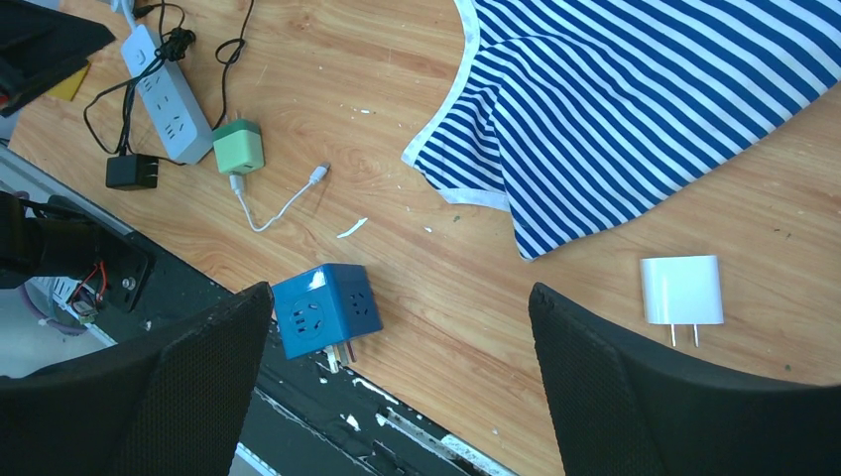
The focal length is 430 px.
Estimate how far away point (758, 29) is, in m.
0.240
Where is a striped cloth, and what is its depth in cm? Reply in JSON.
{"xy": [614, 93], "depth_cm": 29.3}
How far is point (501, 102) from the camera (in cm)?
32.0
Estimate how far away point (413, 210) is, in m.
0.362
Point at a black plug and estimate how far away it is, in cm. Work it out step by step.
Position in the image: (130, 169)
Edges: (106, 172), (157, 172)
Span in pixels = 157 - 106 = 51 px
Actual span ≈ 5.4 cm
Depth = focal length · actual span / span in pixels = 430 · 5.4 / 51 = 45.5 cm
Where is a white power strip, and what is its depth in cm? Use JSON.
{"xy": [171, 103], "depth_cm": 43.6}
